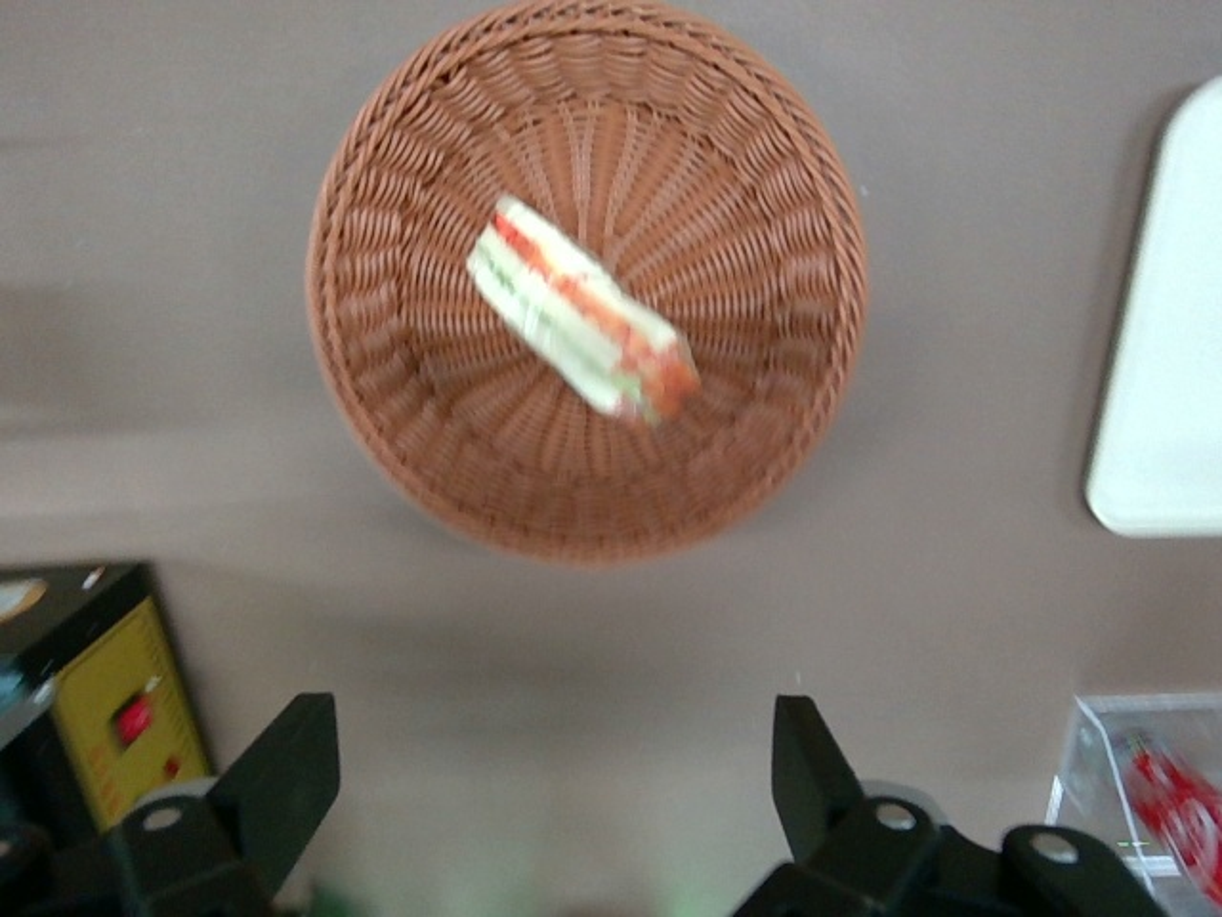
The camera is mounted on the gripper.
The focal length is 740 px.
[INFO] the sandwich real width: 2.0 inches
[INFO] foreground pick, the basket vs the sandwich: The sandwich
